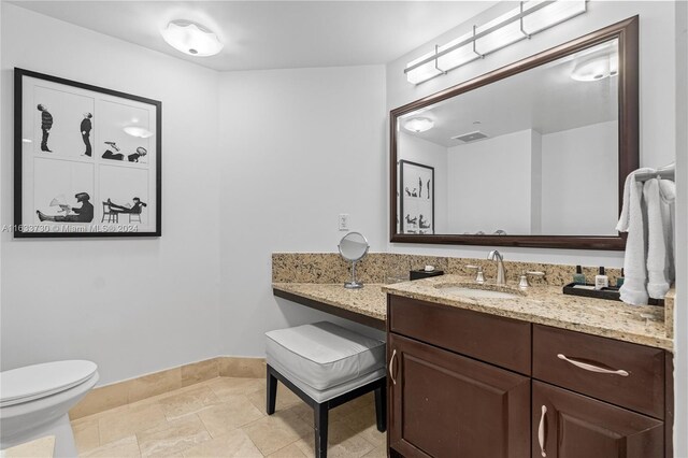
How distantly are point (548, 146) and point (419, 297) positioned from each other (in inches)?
37.3

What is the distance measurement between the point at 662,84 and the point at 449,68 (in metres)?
0.96

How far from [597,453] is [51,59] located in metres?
2.94

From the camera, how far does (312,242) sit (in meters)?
2.34

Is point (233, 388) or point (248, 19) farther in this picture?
point (233, 388)

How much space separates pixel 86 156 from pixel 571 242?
2.59 m

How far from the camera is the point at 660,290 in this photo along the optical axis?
917mm

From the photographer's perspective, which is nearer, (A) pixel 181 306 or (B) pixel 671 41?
(B) pixel 671 41

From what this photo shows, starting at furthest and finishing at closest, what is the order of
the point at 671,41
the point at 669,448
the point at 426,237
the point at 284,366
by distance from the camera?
the point at 426,237, the point at 284,366, the point at 671,41, the point at 669,448

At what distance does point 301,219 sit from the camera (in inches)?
92.6

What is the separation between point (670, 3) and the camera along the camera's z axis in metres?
1.20

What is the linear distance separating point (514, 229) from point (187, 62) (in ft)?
7.77

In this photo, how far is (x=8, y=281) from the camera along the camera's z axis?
171cm

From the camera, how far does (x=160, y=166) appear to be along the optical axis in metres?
2.14

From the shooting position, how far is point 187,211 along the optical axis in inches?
90.0

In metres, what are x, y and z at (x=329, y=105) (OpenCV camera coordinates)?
(-0.10, -0.89, 2.33)

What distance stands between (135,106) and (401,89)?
5.63 ft

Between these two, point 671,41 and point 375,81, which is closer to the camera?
point 671,41

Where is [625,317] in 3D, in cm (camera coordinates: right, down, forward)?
(82, 26, 95)

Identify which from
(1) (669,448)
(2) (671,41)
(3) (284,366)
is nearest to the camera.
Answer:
(1) (669,448)

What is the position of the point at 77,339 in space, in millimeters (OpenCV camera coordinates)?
(-1557, 645, 1898)

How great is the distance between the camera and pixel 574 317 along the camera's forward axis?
3.13 feet

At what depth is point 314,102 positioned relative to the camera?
2.35 metres
